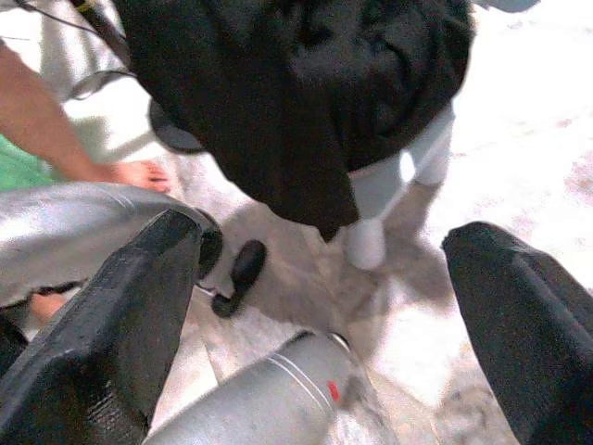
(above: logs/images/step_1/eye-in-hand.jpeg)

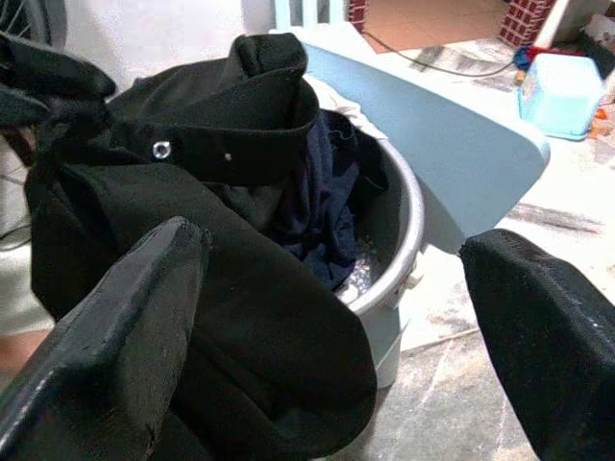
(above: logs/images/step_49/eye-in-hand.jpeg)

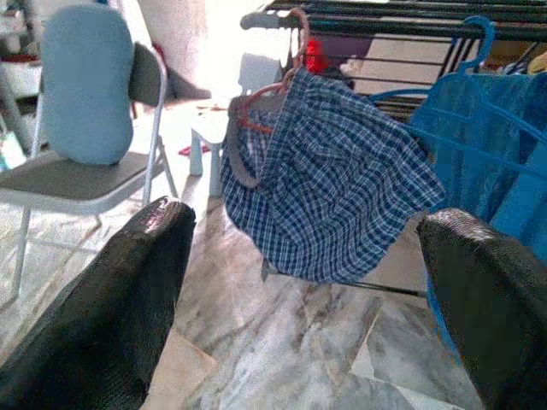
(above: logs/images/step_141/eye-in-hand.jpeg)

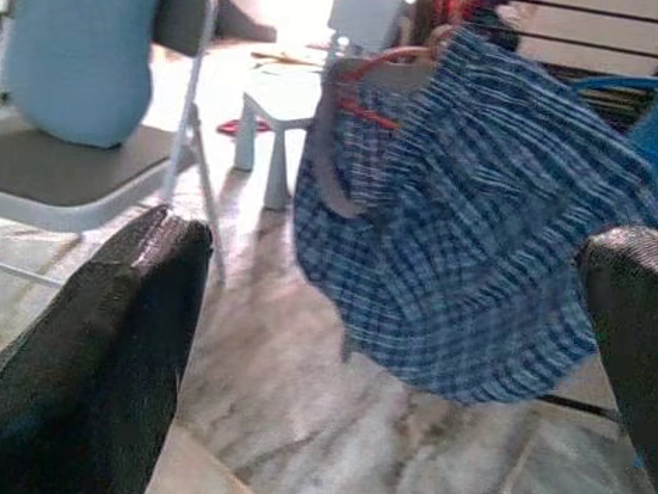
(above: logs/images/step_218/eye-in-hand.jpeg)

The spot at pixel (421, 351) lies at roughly 24.3 in from the camera.
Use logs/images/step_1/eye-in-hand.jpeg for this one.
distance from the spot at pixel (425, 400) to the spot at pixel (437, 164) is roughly 17.3 in
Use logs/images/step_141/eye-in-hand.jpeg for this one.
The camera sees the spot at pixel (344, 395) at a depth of 33.4 in.
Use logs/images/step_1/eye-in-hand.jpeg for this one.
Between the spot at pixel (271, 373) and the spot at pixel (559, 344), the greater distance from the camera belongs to the spot at pixel (271, 373).
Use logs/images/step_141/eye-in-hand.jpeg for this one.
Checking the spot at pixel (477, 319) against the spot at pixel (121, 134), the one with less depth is the spot at pixel (477, 319).
